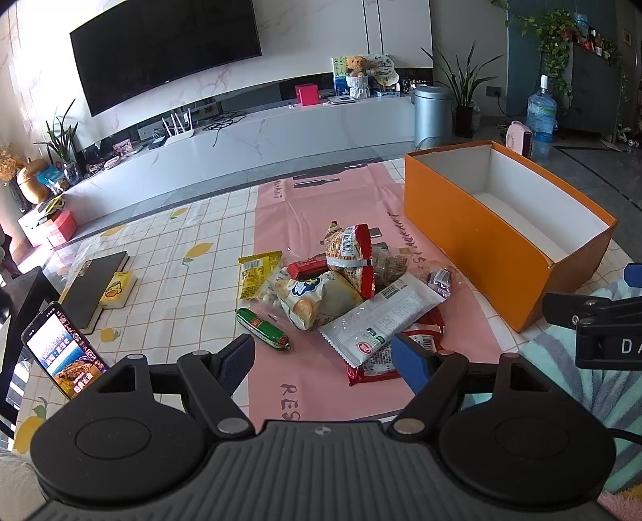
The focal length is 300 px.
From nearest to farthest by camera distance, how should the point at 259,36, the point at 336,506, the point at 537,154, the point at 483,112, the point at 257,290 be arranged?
the point at 336,506, the point at 257,290, the point at 259,36, the point at 537,154, the point at 483,112

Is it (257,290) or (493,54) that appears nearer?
(257,290)

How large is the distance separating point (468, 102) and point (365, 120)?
82.0 cm

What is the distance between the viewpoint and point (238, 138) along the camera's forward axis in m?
1.62

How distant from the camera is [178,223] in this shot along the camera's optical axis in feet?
1.95

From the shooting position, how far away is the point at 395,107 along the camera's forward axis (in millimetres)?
1659

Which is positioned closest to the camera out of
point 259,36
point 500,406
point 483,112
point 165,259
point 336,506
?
point 336,506

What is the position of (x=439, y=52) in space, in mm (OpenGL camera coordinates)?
(839, 1556, -1616)

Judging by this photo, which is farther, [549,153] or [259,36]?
[549,153]

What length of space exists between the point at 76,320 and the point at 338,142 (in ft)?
5.63

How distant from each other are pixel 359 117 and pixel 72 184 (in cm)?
206.7

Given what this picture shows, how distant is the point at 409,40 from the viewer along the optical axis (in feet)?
5.08

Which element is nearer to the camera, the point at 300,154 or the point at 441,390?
the point at 441,390

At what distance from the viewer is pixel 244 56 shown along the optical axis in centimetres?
141.0

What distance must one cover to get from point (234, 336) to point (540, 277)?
1.194ft

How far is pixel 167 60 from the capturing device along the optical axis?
129.9cm

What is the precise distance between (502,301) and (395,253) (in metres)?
0.17

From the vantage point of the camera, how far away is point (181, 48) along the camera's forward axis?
1273 mm

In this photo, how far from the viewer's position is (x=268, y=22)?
1348mm

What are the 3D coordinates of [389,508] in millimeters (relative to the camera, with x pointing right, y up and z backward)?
(11, -40, -37)

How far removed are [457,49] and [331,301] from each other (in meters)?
2.31

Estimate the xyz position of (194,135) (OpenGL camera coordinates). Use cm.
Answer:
(-78.8, 81.1, -157.3)

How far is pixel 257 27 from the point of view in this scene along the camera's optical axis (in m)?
1.36
